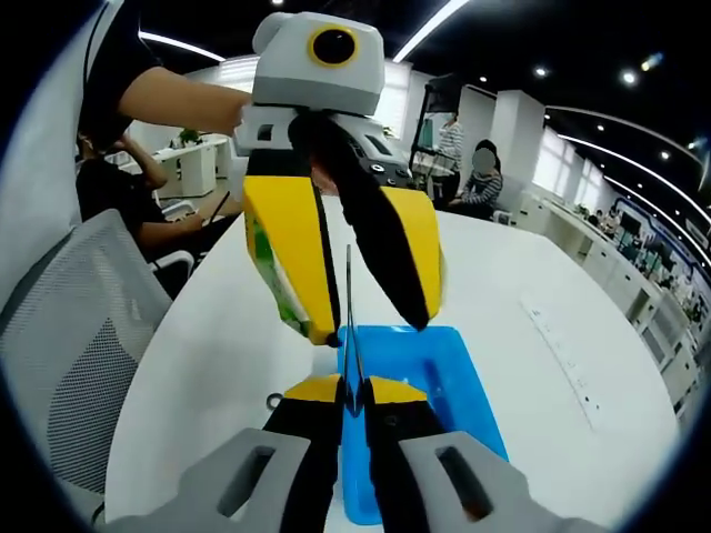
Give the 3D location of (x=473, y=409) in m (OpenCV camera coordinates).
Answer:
(0.101, 0.118, 0.158)

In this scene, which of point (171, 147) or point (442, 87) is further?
point (171, 147)

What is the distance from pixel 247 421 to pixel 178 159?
3752 mm

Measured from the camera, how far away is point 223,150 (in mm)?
3115

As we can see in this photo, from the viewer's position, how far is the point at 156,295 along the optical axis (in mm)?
226

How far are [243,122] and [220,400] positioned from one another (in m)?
0.217

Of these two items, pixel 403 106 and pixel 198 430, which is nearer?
pixel 198 430

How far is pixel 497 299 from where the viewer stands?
361 millimetres

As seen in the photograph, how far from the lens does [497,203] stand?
189.2 cm

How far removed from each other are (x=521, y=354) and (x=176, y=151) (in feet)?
11.573

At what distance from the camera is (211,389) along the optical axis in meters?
0.172

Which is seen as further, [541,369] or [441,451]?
[541,369]

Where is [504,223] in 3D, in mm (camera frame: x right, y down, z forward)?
(1334, -430, 1778)

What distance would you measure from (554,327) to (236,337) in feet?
1.670

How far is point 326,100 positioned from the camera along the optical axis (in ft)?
0.346

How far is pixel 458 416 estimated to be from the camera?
17.2 centimetres

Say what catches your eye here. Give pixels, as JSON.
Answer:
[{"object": "tweezers", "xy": [348, 311]}]

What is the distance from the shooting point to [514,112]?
258.3 cm
